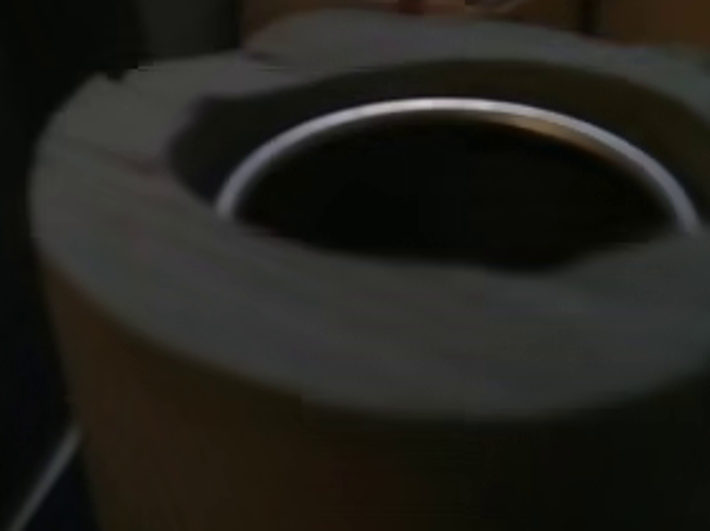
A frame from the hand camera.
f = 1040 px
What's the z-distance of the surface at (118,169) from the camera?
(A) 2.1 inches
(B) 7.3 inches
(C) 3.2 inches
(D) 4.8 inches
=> C
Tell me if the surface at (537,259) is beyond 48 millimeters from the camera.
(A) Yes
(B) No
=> A
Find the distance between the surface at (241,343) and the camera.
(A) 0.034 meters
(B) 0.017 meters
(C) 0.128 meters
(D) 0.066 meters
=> D
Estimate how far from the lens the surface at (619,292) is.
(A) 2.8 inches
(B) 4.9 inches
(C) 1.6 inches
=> A
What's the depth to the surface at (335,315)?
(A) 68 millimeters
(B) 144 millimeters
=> A
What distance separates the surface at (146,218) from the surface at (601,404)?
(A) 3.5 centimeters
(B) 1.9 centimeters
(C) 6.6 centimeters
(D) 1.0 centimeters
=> A
